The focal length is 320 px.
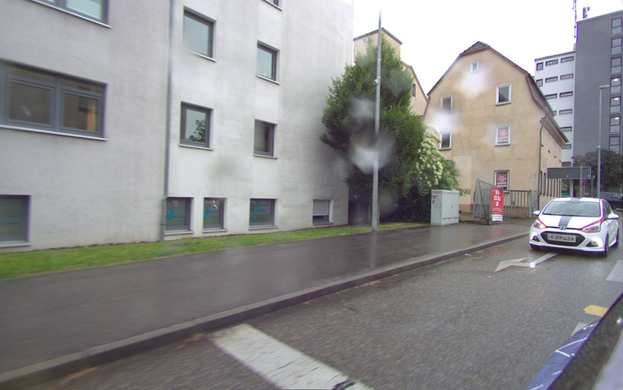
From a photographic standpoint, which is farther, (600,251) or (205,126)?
(205,126)

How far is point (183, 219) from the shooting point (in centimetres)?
1053

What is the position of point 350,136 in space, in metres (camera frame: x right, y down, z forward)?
(1.74, -2.13, 12.96)

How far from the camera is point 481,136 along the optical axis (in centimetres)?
2320

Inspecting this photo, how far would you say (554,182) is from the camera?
24.9 metres

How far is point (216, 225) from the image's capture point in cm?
1132

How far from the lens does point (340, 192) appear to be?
16.1 metres

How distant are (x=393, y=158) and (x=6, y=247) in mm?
11871

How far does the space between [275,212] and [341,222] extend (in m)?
4.30

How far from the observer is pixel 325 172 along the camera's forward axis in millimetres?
15272

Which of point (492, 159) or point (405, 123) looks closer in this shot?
point (405, 123)

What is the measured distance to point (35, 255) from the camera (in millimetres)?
6689

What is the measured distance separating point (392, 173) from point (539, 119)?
14.4 meters

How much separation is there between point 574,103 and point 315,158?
57349 millimetres

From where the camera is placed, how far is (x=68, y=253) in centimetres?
697

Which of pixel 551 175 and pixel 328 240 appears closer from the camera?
pixel 328 240

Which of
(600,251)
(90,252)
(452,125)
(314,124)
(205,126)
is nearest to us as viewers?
(90,252)

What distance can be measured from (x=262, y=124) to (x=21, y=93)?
7.99 metres

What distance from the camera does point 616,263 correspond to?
7.26 metres

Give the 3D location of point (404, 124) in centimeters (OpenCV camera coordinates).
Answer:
(371, -247, 1236)

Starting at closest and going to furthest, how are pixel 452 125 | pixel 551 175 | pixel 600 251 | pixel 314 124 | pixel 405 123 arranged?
pixel 600 251 < pixel 405 123 < pixel 314 124 < pixel 551 175 < pixel 452 125

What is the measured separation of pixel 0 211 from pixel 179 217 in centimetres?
421

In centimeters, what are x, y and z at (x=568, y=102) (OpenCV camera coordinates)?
(4211, -1371, 5202)
